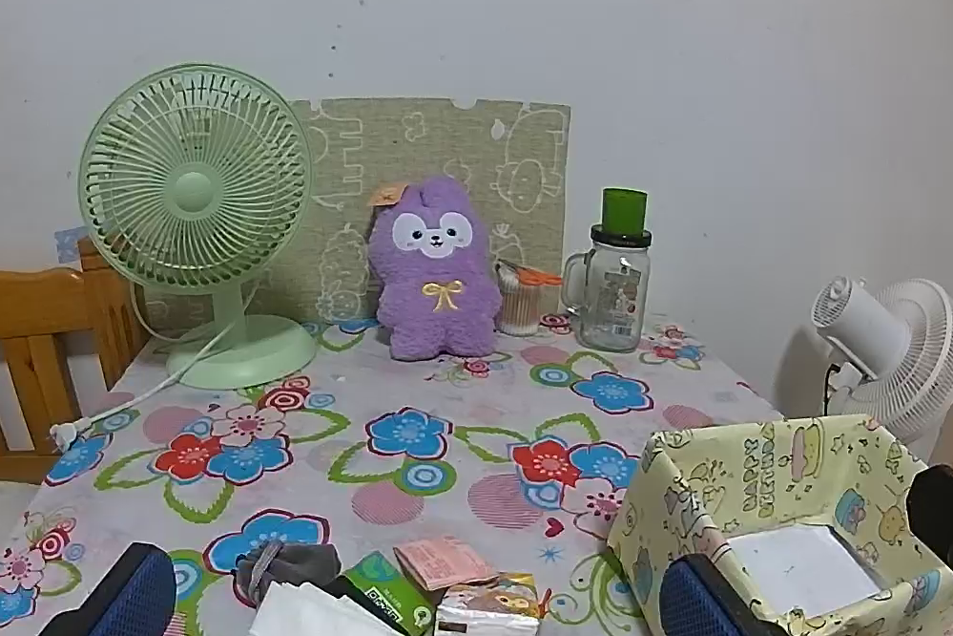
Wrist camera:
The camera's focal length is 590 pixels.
Q: Using top-left origin pixel coordinates, which of the pink packet seen at <443, 560> or the purple plush toy has the minimum vertical coordinate?
A: the purple plush toy
Q: Would it be correct to say the green packet seen at <384, 586> sits farther from the lens than the purple plush toy?
A: no
Q: Would the pink packet seen at <443, 560> lead if the pink packet seen at <443, 560> and the purple plush toy got reeled in toward the camera together?
A: yes
